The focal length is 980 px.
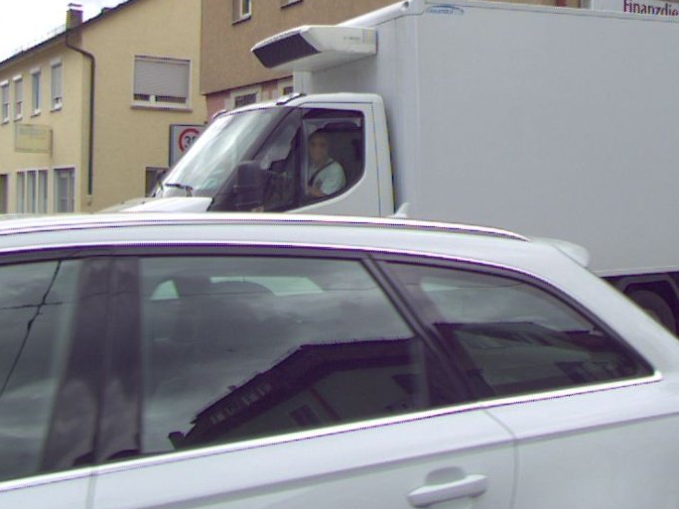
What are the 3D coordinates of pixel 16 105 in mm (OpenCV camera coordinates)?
(-11261, -4993, 33331)

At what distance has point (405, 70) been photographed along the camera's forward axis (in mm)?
7297

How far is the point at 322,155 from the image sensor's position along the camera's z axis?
7.58 m

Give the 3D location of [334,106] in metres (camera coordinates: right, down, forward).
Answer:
(-0.05, -1.07, 7.25)

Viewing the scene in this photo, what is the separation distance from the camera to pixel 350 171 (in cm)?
727

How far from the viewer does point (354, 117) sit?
24.0ft

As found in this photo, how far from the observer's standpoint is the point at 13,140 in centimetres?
2909

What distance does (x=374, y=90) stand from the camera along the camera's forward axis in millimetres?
7596

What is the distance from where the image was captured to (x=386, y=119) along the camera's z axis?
24.6ft

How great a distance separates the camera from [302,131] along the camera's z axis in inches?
287

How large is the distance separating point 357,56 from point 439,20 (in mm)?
808

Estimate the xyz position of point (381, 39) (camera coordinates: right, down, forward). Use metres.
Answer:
(0.32, -1.61, 7.47)

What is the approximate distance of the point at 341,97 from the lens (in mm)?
7259
